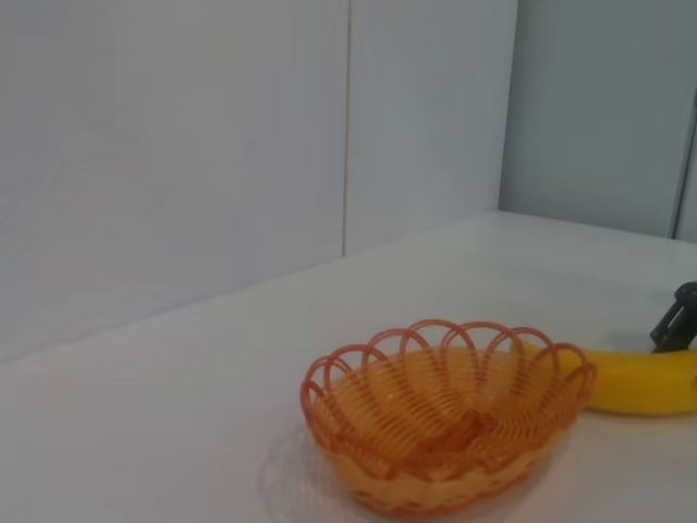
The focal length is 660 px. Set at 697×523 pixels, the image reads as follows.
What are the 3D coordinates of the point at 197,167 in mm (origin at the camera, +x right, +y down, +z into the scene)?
(-116, -79, 537)

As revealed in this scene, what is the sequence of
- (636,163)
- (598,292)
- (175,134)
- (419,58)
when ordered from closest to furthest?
(175,134), (598,292), (419,58), (636,163)

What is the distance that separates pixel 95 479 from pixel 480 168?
2.302 feet

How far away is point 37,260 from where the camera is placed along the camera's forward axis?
17.99 inches

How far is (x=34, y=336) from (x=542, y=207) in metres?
0.789

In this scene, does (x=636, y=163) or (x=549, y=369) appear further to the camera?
(x=636, y=163)

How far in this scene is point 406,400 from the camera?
15.48 inches

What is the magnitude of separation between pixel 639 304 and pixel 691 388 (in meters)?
0.203

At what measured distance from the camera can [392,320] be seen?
0.547 metres

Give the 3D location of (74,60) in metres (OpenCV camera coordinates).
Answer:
(-0.176, -0.135, 0.441)

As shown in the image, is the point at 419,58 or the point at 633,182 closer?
the point at 419,58

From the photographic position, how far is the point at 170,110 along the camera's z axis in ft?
1.659

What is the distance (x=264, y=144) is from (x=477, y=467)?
37.7cm

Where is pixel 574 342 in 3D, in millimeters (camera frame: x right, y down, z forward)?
(180, 60, 514)

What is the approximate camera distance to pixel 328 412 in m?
0.353

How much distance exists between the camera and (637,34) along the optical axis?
91.8cm

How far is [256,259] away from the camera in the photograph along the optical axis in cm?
61.5

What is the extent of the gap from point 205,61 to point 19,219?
185 mm

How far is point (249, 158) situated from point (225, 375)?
21.3 cm

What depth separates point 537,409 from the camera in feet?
1.243

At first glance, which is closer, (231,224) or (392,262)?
(231,224)

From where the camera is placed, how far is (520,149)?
3.395 ft

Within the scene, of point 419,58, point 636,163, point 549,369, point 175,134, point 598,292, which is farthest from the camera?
point 636,163
